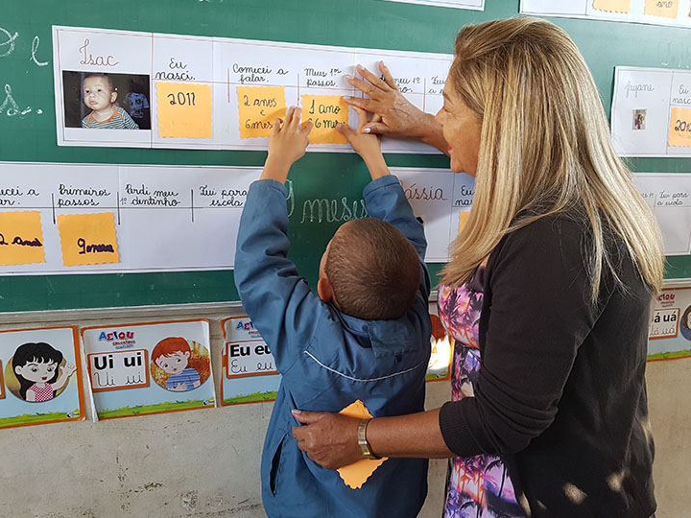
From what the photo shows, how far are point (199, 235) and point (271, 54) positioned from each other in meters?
0.48

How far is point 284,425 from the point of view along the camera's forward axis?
4.03 feet

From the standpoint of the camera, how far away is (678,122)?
1.74m

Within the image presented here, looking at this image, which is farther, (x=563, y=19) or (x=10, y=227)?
(x=563, y=19)

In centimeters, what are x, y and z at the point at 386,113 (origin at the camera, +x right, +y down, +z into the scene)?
(10, -37, 145)

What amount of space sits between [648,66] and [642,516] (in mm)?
1263

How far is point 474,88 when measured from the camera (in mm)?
991

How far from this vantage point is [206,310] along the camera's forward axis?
4.78 ft

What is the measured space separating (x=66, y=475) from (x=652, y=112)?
6.35 feet

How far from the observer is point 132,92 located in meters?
1.30

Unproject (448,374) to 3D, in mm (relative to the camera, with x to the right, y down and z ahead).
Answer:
(318, 357, 1762)

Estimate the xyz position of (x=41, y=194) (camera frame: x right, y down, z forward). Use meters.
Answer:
(-0.69, -0.15, 1.28)

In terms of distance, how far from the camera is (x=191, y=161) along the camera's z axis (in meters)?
1.37

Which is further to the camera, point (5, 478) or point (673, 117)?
point (673, 117)

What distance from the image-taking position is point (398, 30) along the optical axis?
57.6 inches

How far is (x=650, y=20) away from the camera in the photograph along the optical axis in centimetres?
167

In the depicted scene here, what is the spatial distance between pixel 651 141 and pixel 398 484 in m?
1.26

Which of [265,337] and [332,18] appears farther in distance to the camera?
[332,18]

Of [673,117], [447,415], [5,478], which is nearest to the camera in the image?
[447,415]

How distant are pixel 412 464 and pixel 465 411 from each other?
36cm

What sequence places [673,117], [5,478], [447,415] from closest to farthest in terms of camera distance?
[447,415] → [5,478] → [673,117]

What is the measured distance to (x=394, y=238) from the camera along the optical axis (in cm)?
110

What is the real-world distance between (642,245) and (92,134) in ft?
3.78
